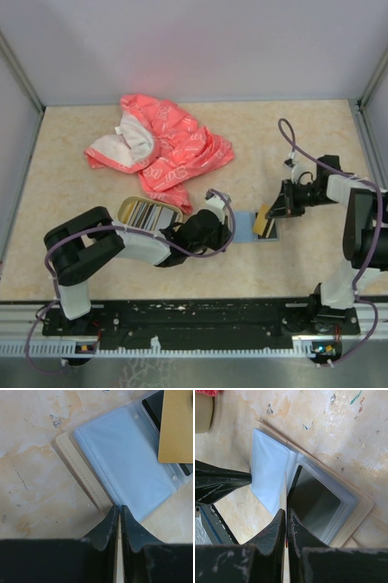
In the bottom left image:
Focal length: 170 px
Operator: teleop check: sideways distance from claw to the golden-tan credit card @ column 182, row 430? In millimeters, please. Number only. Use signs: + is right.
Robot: +55
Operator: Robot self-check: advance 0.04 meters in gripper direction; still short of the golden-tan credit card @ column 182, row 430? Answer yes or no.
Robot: yes
